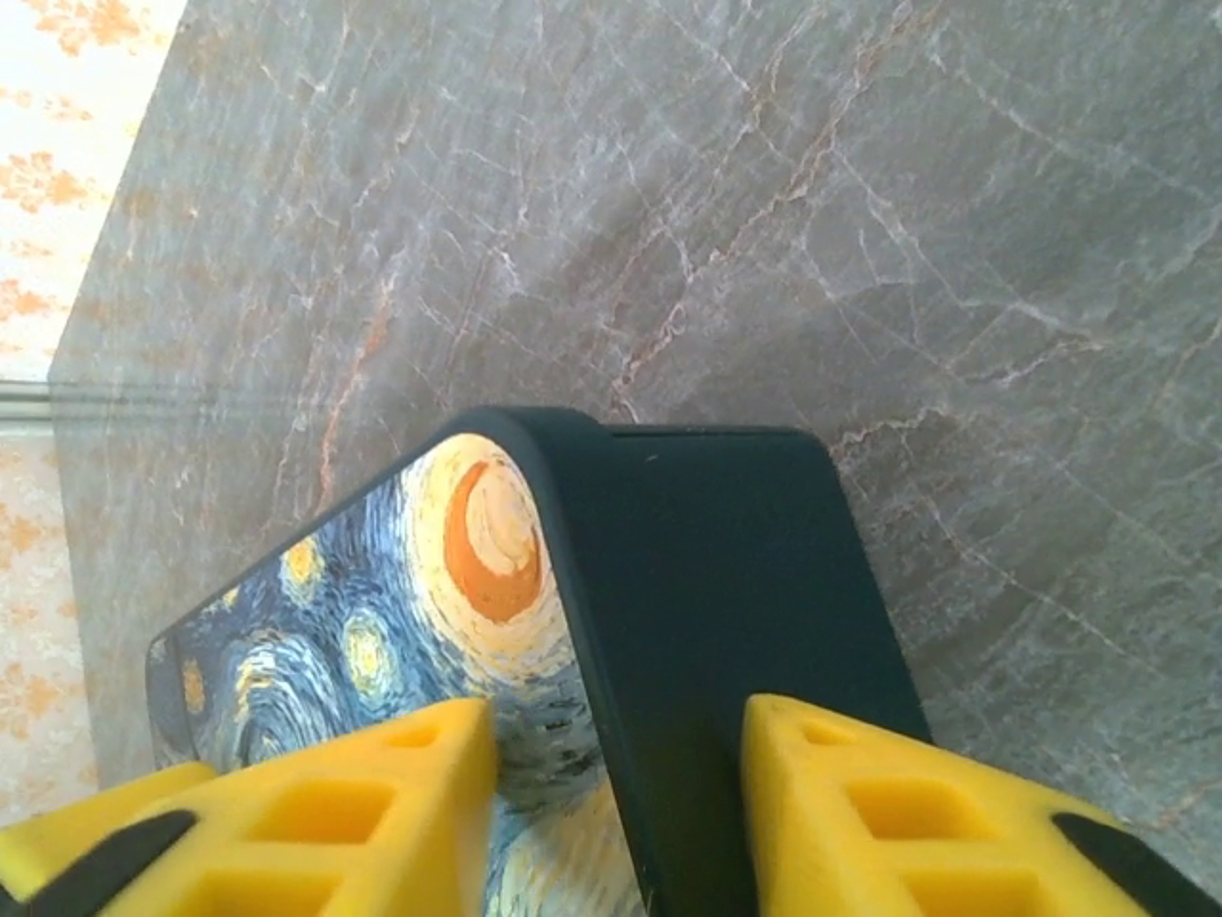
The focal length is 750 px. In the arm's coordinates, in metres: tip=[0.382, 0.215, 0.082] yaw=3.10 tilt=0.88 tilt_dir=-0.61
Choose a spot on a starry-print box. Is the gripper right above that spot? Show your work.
Starry-print box: pixel (608, 581)
Spot straight below the gripper: (621, 733)
Gap right in the image ≈ 0.005 m
Gap up in the image ≈ 0.021 m
Image right, in the arm's axes = (cos(yaw), sin(yaw)) = (cos(3.10), sin(3.10)) = (-0.999, 0.042)
Image up, in the arm's axes = (-sin(yaw), cos(yaw)) = (-0.042, -0.999)
Move = gap right × image right + gap up × image up = 0.005 × (-0.999, 0.042) + 0.021 × (-0.042, -0.999) = (-0.006, -0.021) m
Target = tip + move = (0.382, 0.215) + (-0.006, -0.021) = (0.376, 0.194) m
Length of the move = √((-0.006)² + (-0.021)²) = 0.022 m
Lined up (within 0.02 m)? 0.022 ≥ 0.02, so no
